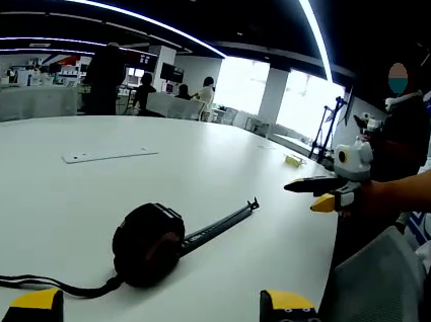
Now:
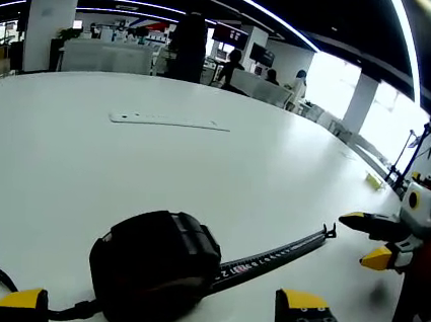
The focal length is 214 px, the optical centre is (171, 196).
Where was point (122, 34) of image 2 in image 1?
[37, 74]
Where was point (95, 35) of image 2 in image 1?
[12, 79]
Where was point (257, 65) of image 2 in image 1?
[167, 83]
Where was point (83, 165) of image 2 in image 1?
[64, 199]
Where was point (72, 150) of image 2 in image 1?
[49, 189]
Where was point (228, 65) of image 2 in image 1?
[141, 89]
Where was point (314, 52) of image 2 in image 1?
[222, 58]
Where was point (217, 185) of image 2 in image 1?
[162, 194]
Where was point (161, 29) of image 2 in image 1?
[73, 63]
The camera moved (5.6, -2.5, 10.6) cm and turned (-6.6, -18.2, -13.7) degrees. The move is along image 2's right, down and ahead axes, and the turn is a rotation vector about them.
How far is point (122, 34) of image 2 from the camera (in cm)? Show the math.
Match in image 1: (37, 74)
Lens distortion: too large to triangulate
Depth by eye ≈ 393.6 cm
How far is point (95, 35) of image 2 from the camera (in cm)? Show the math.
Match in image 1: (12, 79)
Lens distortion: too large to triangulate
Depth by eye ≈ 374.0 cm
